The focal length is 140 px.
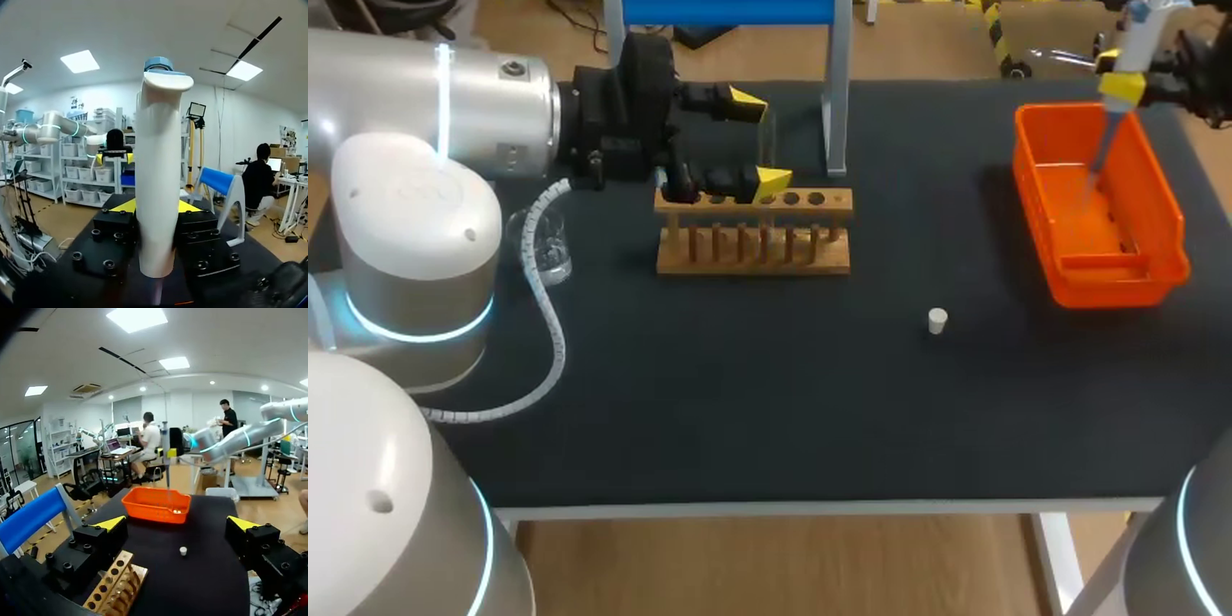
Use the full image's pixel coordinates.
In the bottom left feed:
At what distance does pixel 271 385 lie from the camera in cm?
242.2

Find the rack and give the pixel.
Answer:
(115,590)

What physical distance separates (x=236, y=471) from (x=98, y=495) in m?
3.13

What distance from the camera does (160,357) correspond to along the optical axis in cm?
220.5

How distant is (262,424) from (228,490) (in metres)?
1.41

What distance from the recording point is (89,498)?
4.787 feet

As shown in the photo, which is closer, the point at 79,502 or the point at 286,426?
the point at 79,502

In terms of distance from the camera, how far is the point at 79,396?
3806 mm

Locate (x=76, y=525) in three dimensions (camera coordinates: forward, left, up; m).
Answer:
(0.344, 0.251, -0.189)

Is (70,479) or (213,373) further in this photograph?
(70,479)

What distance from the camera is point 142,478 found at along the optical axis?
2.91m

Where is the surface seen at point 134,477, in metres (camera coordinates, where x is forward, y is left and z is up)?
(2.924, 0.427, -0.336)

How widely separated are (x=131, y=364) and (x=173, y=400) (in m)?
2.65

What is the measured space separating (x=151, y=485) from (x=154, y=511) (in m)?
2.22

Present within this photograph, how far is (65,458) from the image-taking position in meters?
3.95

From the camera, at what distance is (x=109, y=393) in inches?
167.00

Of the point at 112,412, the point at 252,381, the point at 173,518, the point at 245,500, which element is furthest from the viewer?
the point at 112,412

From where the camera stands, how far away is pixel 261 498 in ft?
5.35
